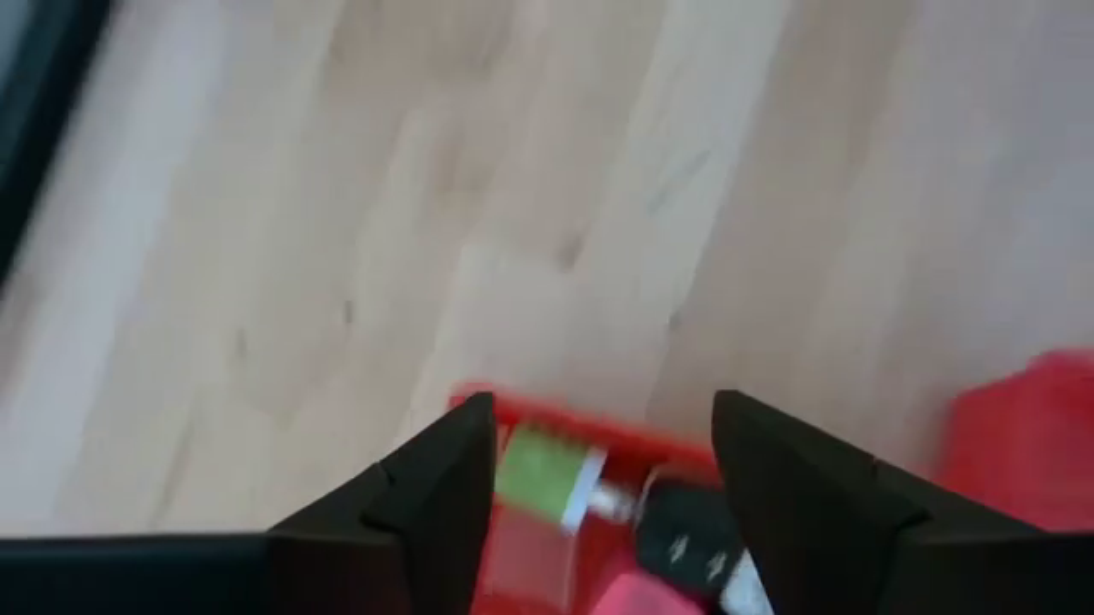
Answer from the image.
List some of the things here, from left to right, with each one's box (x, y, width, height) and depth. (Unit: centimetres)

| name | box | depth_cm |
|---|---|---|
| red object | [450, 383, 270, 232] | 20.7 |
| green and white block | [494, 425, 113, 110] | 18.6 |
| black plastic object | [636, 477, 108, 121] | 17.3 |

